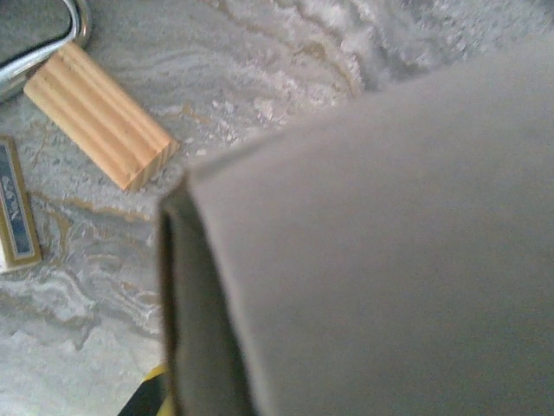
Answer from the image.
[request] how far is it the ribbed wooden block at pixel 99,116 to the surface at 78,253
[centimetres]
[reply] 6.3 centimetres
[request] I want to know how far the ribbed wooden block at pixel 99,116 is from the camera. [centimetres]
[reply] 13.8 centimetres
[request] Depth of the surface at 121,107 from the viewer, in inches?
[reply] 5.4 inches
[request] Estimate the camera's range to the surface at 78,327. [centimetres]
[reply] 15.4 centimetres
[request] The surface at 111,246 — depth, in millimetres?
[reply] 153 millimetres
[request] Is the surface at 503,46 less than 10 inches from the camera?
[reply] yep
